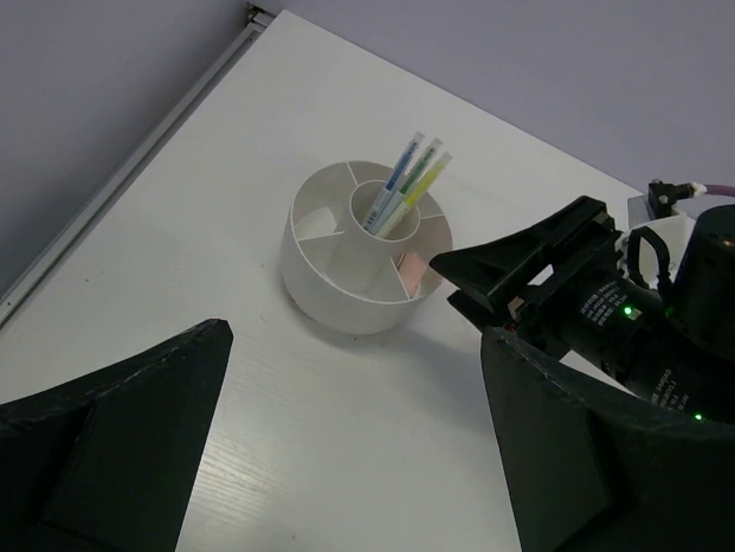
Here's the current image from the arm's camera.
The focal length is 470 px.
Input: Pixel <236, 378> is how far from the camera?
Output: 40.0 cm
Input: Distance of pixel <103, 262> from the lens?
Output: 41.3 cm
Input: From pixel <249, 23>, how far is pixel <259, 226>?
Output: 36.4 cm
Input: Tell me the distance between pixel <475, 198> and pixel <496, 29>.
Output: 22.5 cm
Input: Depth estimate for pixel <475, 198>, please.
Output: 59.6 cm
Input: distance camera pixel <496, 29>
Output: 60.4 cm
